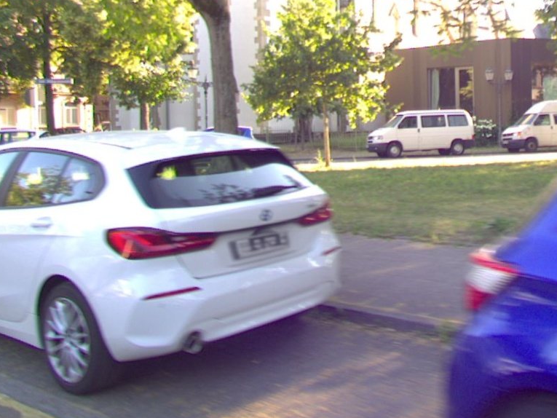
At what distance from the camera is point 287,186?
15.4ft

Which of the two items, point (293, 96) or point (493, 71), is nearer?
point (293, 96)

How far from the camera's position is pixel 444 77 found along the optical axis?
144 ft

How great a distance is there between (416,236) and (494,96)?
3097 cm

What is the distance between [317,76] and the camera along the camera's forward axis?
23.0m

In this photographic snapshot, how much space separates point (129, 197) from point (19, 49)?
5090cm

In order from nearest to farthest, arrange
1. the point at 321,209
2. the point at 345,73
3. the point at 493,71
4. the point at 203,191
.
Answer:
1. the point at 203,191
2. the point at 321,209
3. the point at 345,73
4. the point at 493,71

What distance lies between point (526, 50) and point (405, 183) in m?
25.6

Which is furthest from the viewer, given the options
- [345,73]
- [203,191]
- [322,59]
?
[322,59]

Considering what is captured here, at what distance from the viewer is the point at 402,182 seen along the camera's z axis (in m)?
14.2

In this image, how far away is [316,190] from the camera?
193 inches

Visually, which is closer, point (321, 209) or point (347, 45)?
point (321, 209)

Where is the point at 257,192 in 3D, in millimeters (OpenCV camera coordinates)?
(-115, -98, 4477)

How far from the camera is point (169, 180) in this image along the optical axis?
4.44 metres

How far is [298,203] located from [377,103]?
60.2 feet

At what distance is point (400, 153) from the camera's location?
100ft

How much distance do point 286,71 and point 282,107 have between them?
114 cm

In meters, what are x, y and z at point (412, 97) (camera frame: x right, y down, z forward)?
(7.64, -6.17, 40.95)

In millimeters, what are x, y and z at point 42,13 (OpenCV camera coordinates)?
(-16140, -13304, 53328)

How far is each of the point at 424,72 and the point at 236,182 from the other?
3728 centimetres

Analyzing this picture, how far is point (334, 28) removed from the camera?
2330 centimetres

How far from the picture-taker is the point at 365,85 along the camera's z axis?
77.3 feet

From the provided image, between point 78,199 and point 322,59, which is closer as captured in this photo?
point 78,199
